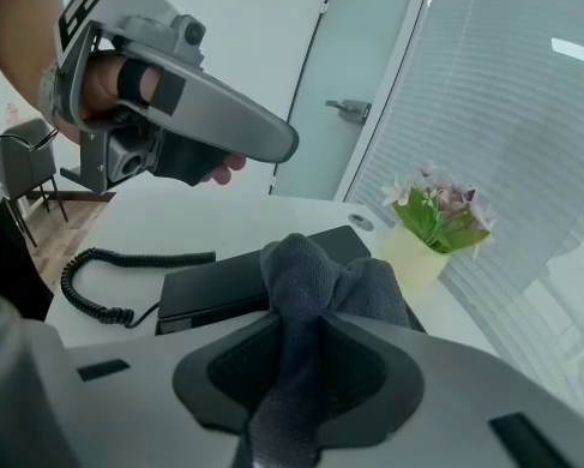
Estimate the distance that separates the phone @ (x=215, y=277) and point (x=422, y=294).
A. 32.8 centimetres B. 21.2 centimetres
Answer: A. 32.8 centimetres
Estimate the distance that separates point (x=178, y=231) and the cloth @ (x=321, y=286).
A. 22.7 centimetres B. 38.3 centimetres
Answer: A. 22.7 centimetres
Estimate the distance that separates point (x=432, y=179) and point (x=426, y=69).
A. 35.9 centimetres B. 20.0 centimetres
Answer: A. 35.9 centimetres
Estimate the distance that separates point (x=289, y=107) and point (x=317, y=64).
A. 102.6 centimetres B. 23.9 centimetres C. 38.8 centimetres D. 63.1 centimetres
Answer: C. 38.8 centimetres
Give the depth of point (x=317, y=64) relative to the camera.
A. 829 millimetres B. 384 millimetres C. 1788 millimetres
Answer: A. 829 millimetres
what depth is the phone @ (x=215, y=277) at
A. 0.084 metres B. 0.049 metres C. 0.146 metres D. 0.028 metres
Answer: C. 0.146 metres
